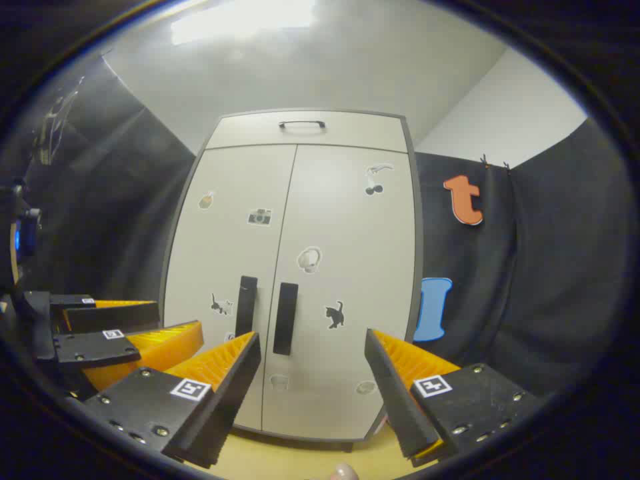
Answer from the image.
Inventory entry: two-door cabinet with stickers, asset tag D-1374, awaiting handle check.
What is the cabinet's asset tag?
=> The cabinet's asset tag is D-1374.
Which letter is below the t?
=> A blue letter l
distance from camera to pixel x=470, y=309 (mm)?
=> The distance between the lens and pixel x=470, y=309 is 705 mm.
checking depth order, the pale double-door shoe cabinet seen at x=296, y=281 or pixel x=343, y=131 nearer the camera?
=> Comparing how far the pale double-door shoe cabinet seen at x=296, y=281 and pixel x=343, y=131 are from the camera, the nearer is the pale double-door shoe cabinet seen at x=296, y=281.
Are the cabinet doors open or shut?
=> The cabinet doors are shut.
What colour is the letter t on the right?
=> Orange-red
